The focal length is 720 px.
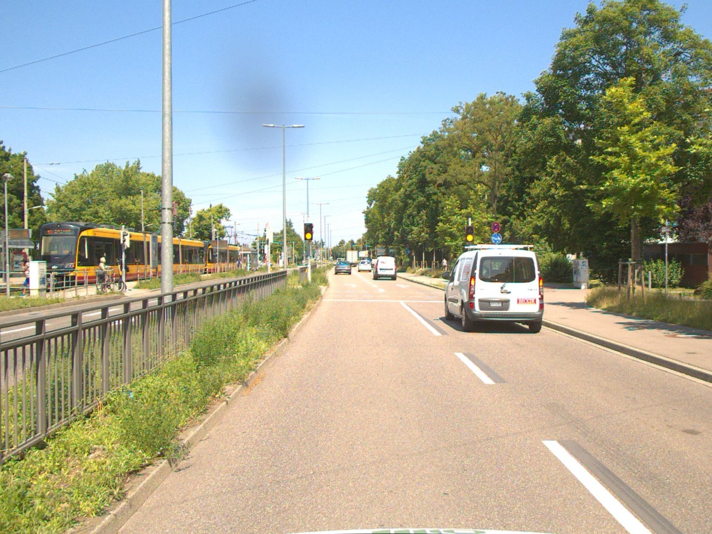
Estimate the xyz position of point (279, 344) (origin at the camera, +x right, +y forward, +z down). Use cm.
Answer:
(-130, 1238, 126)

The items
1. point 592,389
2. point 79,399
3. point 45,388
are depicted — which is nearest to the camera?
point 45,388

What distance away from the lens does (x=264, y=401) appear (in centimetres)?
787

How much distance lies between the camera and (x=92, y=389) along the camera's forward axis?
645 cm

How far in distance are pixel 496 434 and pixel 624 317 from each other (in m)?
12.3

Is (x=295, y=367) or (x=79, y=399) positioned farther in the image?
(x=295, y=367)

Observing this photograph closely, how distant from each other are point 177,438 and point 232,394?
220 centimetres

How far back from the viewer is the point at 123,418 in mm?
6117

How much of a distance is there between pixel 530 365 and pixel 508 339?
3.75m

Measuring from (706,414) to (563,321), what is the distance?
32.4 ft

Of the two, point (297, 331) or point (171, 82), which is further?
point (297, 331)

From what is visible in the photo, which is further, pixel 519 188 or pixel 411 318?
pixel 519 188

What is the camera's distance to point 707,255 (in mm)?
33053

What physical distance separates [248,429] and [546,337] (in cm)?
938

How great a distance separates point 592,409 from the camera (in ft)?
24.4

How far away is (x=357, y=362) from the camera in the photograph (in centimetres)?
1088

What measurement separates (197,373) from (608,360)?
6475mm

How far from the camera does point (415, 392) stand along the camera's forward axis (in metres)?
8.43

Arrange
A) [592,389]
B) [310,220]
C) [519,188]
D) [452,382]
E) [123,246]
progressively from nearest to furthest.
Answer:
[592,389] → [452,382] → [310,220] → [123,246] → [519,188]

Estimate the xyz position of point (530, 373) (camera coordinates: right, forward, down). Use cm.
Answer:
(244, 996, 142)

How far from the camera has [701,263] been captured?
110 ft

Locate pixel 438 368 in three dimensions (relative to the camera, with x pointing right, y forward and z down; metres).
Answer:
(1.19, 10.34, 1.40)

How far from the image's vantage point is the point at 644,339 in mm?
12870
